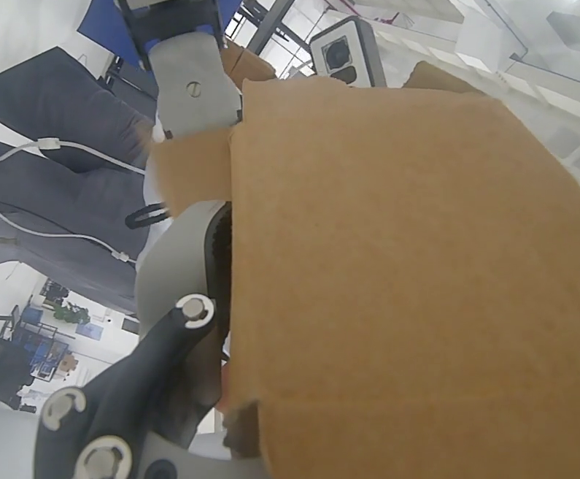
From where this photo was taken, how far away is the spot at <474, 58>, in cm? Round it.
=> I'd say 572 centimetres.
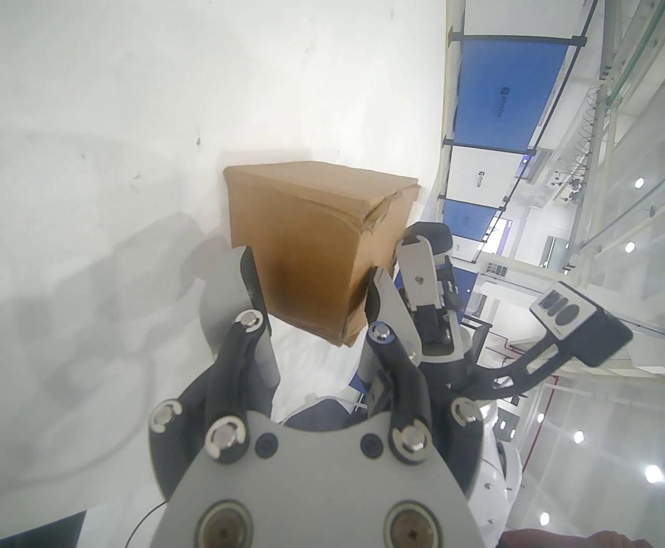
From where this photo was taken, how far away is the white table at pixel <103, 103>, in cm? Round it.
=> I'd say 8 centimetres.
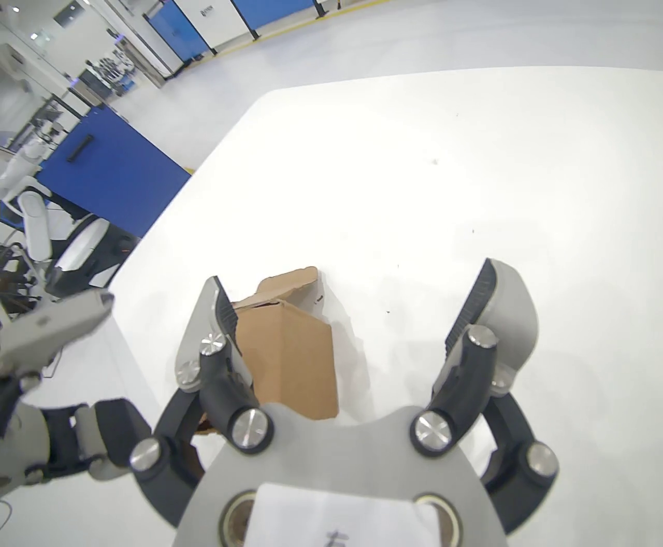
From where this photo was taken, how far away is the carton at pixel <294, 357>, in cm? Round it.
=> I'd say 17 centimetres.
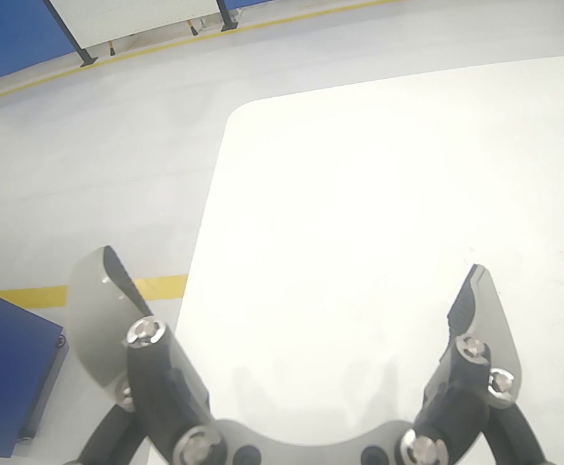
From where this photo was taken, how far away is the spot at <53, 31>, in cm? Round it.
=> I'd say 309 centimetres.
